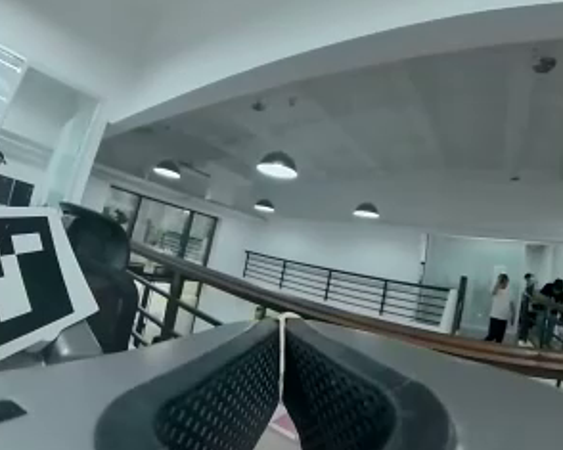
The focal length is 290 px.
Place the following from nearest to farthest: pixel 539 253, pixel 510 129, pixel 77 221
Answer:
pixel 77 221, pixel 510 129, pixel 539 253

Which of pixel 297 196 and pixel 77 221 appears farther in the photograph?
pixel 297 196

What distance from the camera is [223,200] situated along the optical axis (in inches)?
266.28

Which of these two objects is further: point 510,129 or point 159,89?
point 510,129

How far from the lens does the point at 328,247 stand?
269.41 inches

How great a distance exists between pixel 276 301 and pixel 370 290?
18.229 feet

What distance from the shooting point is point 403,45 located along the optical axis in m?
1.099

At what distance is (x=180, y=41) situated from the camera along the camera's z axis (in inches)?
93.00

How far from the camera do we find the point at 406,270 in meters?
5.871

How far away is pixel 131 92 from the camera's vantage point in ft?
9.302

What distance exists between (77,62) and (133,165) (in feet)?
11.415

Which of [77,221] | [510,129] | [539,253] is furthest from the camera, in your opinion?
[539,253]

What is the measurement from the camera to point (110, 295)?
2.571 ft

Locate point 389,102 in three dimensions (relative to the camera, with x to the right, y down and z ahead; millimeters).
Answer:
(1503, -1650, 3605)

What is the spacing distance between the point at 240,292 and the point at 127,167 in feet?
18.729

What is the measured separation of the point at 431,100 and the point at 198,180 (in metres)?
4.931

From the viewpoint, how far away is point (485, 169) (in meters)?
4.733

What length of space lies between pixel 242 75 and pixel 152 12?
2513 millimetres

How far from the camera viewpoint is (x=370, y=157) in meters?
5.369

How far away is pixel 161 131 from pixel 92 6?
3080 millimetres

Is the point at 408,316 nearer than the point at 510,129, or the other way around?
the point at 510,129

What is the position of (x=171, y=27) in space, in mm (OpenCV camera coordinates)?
(-1219, -2125, 2594)

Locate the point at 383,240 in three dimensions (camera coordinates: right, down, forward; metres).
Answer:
(2.238, 0.368, 6.212)
